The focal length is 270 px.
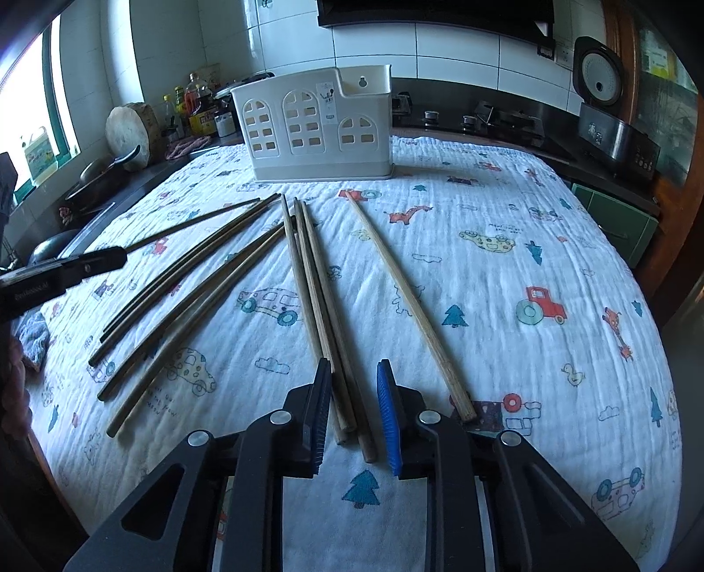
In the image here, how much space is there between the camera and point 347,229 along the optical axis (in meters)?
0.227

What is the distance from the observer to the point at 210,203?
0.311m

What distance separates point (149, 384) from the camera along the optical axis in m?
0.138

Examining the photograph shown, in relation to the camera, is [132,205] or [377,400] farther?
[132,205]

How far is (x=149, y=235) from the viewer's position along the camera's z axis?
281 mm

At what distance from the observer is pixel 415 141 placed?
1.358ft

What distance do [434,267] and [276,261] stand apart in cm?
12.1

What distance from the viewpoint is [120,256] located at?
151 mm

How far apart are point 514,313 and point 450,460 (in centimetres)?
13.3

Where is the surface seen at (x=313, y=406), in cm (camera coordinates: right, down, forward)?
(-1.2, 3.5, 8.3)

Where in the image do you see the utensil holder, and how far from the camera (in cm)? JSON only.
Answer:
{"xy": [317, 132], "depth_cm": 26.8}

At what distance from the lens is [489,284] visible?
0.174 m

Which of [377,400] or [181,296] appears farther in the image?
[181,296]

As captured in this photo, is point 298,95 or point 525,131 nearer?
point 298,95

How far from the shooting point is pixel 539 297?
162 millimetres

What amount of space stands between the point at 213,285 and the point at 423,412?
18.4 cm

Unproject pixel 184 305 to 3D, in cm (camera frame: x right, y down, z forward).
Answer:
(-12.8, 0.5, 18.0)

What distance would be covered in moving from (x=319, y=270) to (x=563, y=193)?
0.375 meters
